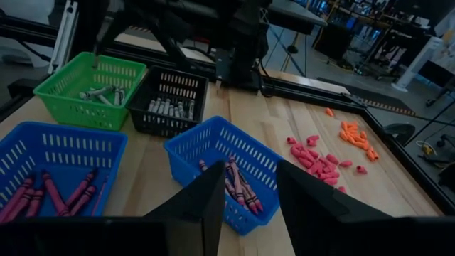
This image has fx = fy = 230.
the green tray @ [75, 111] side-to-side offset from the jaws: 22.8cm left
the green tray axial distance ahead of gripper: 21.3cm
distance from fingertips to the crayon @ [25, 185]: 27.2cm
